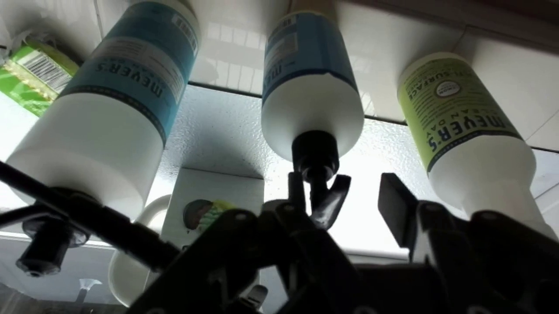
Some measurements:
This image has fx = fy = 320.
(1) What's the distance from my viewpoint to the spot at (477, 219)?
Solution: 11.8 cm
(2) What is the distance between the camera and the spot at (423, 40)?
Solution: 28.1 cm
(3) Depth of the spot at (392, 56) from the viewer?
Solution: 29.1 cm
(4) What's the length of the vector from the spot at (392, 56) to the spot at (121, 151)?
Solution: 24.2 cm
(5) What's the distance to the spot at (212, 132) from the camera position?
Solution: 35.7 cm
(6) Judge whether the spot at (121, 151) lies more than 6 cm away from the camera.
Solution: yep
